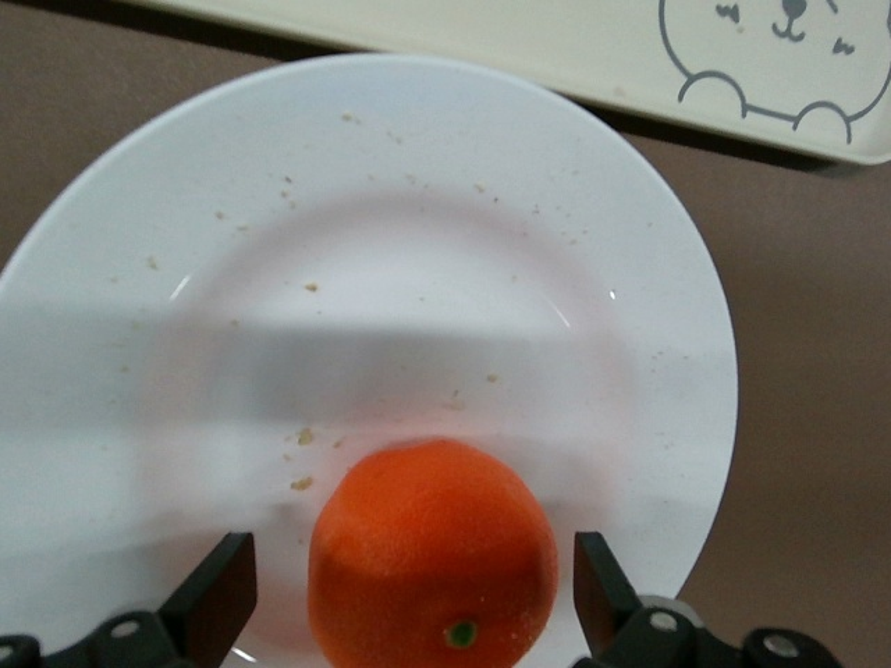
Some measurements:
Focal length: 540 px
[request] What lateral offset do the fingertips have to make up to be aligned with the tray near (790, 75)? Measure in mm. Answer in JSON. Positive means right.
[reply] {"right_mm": 141}
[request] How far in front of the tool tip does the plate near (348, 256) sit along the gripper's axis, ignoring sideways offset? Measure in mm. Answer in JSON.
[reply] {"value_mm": 10}
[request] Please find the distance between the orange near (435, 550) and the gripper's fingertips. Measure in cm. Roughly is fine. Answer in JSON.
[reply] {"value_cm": 3}
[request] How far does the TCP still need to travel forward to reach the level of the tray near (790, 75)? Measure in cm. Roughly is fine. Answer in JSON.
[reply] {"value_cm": 6}
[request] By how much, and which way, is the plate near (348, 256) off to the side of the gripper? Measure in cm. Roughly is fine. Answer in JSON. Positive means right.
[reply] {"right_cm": -2}
